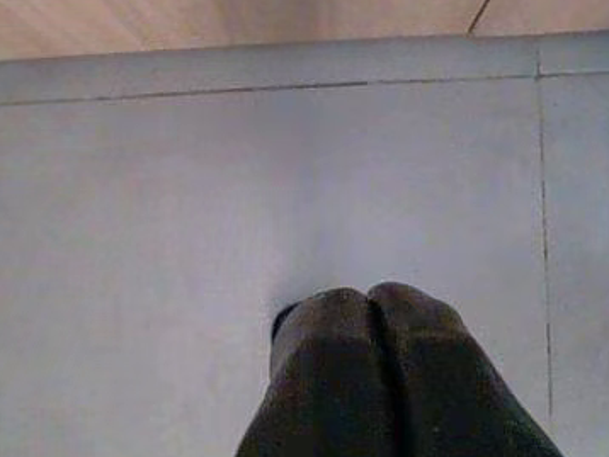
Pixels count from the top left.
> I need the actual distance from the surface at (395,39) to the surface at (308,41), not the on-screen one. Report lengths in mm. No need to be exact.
Approximately 92 mm
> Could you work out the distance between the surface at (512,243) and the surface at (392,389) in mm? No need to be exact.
Approximately 600 mm
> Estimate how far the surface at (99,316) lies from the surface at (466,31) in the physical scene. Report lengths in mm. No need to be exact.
Approximately 428 mm
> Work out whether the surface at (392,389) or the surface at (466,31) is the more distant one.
The surface at (466,31)
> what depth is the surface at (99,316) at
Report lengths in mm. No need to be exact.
Approximately 667 mm
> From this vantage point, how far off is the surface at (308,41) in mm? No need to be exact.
Approximately 615 mm
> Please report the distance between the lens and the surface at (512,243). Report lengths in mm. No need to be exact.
Approximately 642 mm
